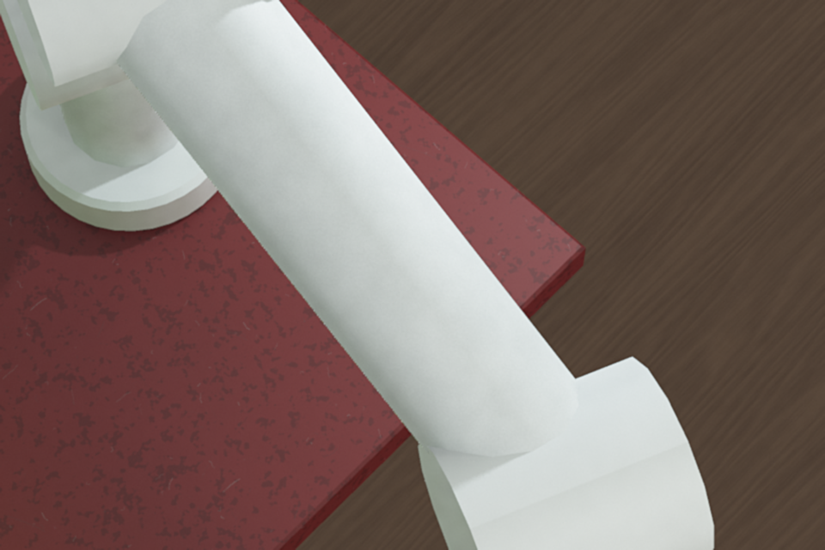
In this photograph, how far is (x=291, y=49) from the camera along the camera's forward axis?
112.7cm

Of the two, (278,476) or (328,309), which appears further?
(278,476)

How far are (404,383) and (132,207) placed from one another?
1.268 feet

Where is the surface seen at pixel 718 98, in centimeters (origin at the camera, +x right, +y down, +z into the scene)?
(29.9, -17.2, 257.1)

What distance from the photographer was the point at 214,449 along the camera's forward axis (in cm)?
146.2

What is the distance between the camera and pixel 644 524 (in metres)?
1.14

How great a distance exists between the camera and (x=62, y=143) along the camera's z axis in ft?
4.91

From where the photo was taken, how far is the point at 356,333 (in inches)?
44.83

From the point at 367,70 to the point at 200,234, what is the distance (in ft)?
0.47

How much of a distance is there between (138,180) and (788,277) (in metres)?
1.13

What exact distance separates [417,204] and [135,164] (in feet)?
1.27

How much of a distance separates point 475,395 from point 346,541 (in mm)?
1280

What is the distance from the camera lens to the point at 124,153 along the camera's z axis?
1475 millimetres

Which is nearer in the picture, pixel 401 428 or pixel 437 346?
pixel 437 346

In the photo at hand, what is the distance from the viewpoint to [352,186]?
1124 millimetres

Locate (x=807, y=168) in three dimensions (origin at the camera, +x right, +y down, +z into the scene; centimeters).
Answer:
(38.1, -10.3, 254.2)

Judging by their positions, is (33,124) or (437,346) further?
(33,124)

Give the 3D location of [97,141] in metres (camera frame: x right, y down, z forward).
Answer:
(-0.175, -0.074, 1.467)

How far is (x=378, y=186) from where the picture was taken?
1.13 meters

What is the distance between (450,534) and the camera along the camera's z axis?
119.1 cm

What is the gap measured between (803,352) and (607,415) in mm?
1353
